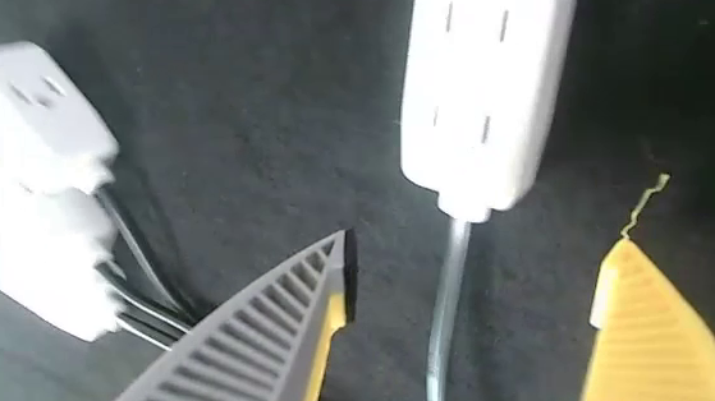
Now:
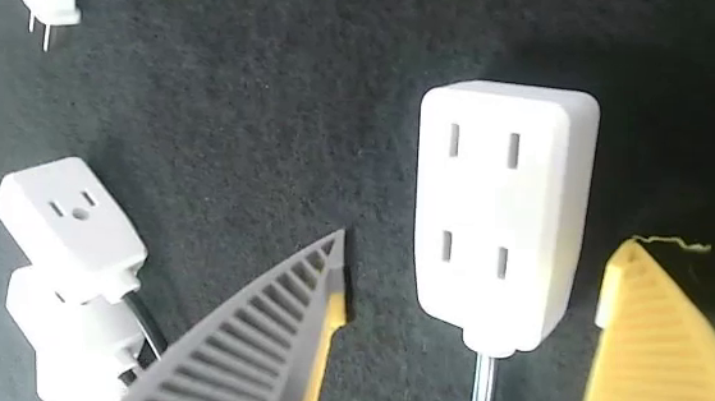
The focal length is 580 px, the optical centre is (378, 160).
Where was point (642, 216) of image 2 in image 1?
[600, 94]
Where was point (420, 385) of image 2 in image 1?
[395, 254]
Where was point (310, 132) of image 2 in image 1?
[293, 19]
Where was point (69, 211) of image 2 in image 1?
[35, 98]
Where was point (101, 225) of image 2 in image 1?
[70, 114]
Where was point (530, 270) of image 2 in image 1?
[510, 130]
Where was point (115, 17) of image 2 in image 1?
out of view
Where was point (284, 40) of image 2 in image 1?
out of view
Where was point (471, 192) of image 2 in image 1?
[463, 62]
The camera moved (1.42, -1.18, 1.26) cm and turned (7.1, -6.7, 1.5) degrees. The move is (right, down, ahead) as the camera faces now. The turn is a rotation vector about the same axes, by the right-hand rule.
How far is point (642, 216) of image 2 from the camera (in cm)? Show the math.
In image 1: (600, 94)
Lens distortion: small
With the camera's turn undone = (600, 94) rotated by (-7.1, 6.7, -1.5) degrees = (679, 158)
Shift in y = 158 - 216 = -58 px
Pixels from centre = 158 - 160 = -2 px
Depth = (focal length · move down - pixels from centre · move ahead) / shift = (580 · (-1.18) - (-2) · 1.26) / (-58) = (-684.4 - (-2.52)) / (-58) = -681.88 / (-58) = 11.8 cm
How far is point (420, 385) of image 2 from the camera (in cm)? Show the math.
In image 1: (395, 254)
Lens distortion: small
With the camera's turn undone = (395, 254) rotated by (-7.1, 6.7, -1.5) degrees = (469, 330)
Shift in y = 330 - 385 = -55 px
Pixels from centre = 330 - 160 = 170 px
Depth = (focal length · move down - pixels from centre · move ahead) / shift = (580 · (-1.18) - 170 · 1.26) / (-55) = (-684.4 - 214.2) / (-55) = -898.6 / (-55) = 16.3 cm
